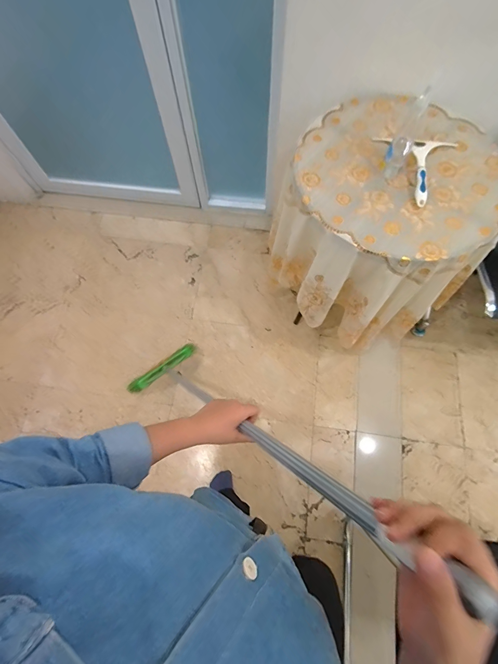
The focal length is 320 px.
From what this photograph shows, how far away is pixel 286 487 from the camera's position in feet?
3.995

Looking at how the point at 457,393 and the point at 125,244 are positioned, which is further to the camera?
the point at 125,244

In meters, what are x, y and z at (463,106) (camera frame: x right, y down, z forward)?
(0.671, -0.703, 0.992)

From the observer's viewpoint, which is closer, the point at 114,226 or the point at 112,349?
the point at 112,349

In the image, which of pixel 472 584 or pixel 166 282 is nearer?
pixel 472 584

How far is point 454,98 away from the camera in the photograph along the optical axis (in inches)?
38.76

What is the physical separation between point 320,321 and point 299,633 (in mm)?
905

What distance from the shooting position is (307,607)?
259mm

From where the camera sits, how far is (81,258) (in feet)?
5.355

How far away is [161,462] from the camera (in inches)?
49.39

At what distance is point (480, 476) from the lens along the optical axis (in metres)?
1.230

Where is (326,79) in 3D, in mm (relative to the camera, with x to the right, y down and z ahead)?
(233, -763, 959)

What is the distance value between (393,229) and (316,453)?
869mm

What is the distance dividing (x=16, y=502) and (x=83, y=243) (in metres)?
1.737

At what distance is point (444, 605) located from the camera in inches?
7.54

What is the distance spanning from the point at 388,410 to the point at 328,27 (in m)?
1.342

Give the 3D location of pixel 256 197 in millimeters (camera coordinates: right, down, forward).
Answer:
(37, -718, 1698)

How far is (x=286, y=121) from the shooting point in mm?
1074

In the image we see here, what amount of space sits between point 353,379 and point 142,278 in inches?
43.56

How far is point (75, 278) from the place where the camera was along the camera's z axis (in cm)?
159.6

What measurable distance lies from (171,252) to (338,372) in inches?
40.33

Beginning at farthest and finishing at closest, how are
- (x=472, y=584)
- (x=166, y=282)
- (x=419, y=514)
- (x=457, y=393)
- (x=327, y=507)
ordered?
(x=166, y=282) → (x=457, y=393) → (x=327, y=507) → (x=419, y=514) → (x=472, y=584)

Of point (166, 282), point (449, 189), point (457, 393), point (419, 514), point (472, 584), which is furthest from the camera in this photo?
point (166, 282)
